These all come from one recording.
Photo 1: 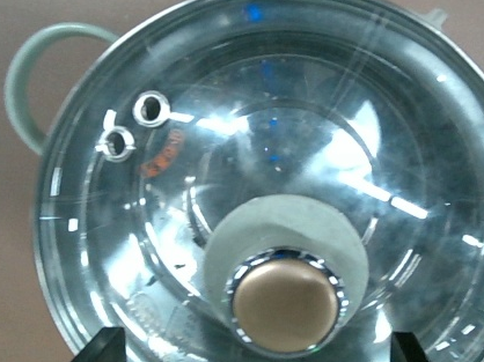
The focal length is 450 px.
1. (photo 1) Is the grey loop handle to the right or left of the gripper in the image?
left
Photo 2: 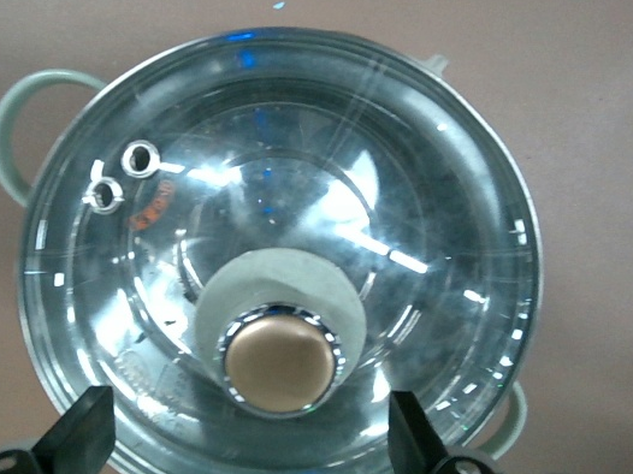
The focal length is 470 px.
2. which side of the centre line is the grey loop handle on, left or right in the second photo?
left
